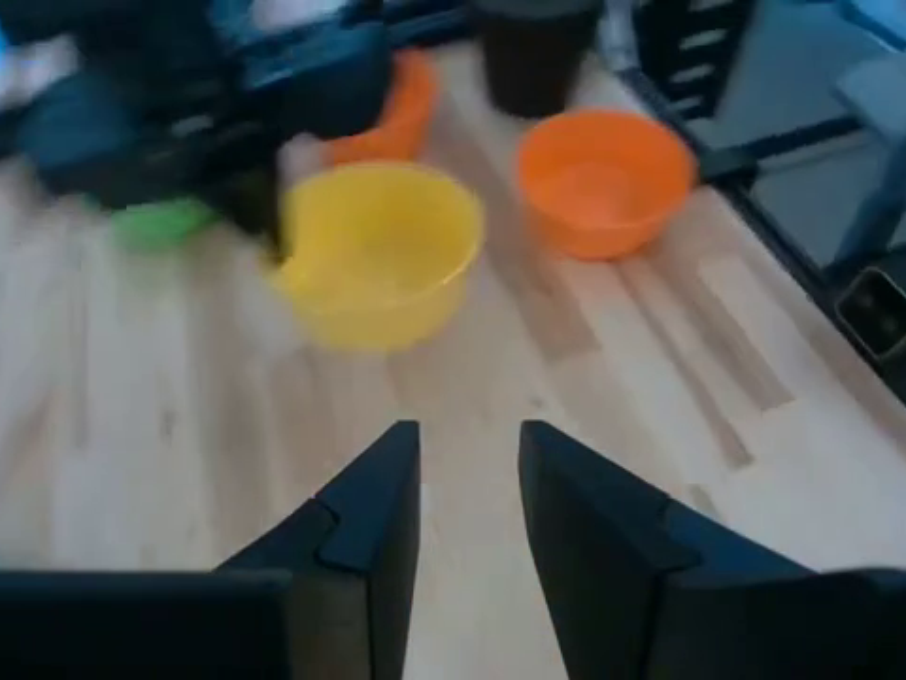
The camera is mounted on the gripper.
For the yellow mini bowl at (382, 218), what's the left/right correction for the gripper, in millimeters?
left 33 mm
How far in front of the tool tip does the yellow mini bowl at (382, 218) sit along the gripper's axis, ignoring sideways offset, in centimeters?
around 28.2 cm
